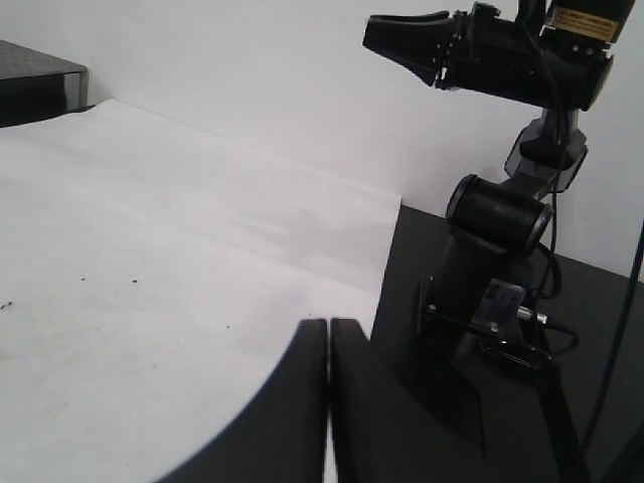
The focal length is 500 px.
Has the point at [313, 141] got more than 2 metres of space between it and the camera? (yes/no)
no
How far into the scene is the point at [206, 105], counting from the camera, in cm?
Close to 92.2 centimetres.
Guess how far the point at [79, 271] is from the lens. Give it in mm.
It's roughly 474 millimetres from the lens.
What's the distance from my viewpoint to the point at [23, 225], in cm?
Around 51.8 centimetres.
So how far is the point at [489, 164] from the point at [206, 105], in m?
About 0.515 metres.
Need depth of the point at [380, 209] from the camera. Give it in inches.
Somewhere near 32.2 inches.
